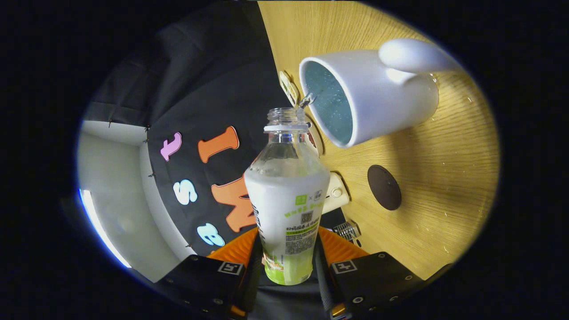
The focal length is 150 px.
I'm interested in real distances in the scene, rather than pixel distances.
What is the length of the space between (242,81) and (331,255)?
1079 millimetres

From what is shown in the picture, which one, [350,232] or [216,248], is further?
[216,248]

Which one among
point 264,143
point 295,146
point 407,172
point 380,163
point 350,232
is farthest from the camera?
point 264,143

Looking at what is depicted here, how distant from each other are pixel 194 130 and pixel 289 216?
1.036 m

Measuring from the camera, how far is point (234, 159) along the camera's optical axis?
0.790 metres

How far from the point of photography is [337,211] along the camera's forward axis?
75.0 cm

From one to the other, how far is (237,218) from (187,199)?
0.430 metres

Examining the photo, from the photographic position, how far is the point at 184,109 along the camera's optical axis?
33.41 inches

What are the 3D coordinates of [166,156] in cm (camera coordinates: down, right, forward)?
(-9.0, -99.7, 87.6)

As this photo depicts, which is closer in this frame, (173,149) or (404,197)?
(404,197)

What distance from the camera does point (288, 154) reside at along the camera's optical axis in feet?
0.288

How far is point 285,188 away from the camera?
0.076 meters

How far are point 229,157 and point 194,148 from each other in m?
0.298

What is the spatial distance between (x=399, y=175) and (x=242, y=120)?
32.41 inches

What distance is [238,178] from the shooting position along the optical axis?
2.555 feet

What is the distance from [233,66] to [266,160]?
1165 mm

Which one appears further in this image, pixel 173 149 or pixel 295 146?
pixel 173 149

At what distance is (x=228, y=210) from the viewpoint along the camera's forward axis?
2.615 feet

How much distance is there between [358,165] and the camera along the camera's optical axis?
306mm

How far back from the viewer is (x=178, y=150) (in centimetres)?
85.2

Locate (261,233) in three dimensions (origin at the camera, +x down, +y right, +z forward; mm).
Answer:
(61, -21, 101)

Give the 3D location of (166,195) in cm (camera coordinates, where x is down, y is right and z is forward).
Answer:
(29.3, -103.7, 89.1)

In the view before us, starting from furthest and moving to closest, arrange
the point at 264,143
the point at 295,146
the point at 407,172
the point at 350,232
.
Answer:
the point at 264,143
the point at 350,232
the point at 407,172
the point at 295,146
